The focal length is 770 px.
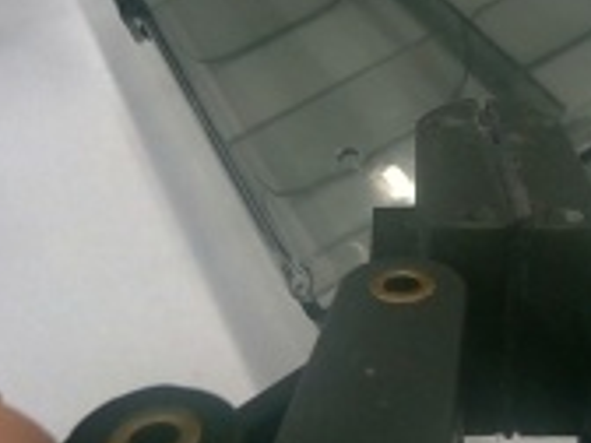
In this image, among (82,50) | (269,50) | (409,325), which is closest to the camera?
(409,325)

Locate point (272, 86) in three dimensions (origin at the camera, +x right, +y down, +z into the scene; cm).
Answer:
(-0.5, -3.4, 19.5)

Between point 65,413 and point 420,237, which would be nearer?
point 420,237

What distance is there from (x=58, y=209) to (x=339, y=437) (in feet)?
0.54

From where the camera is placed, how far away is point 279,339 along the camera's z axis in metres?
0.16

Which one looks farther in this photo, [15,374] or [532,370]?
[15,374]

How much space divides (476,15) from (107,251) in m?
0.11

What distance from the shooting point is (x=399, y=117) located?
0.18 meters

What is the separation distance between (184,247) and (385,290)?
0.12 m

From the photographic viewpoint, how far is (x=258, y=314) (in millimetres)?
169

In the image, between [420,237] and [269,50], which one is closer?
[420,237]

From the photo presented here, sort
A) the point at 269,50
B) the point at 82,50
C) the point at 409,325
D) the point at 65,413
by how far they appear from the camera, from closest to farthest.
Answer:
1. the point at 409,325
2. the point at 65,413
3. the point at 269,50
4. the point at 82,50

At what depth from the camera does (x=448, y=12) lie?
0.18 m

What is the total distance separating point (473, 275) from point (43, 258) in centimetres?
14.5

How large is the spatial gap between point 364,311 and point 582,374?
0.082 ft

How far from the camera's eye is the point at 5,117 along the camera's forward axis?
23.7 cm

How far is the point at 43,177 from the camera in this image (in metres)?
0.22

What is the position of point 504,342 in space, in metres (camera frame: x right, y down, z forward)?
(0.022, 0.013, 0.079)

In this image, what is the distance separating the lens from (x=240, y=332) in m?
0.17

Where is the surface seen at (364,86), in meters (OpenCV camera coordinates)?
(0.017, -0.033, 0.187)

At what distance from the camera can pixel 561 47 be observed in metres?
0.18

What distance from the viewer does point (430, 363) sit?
63 mm
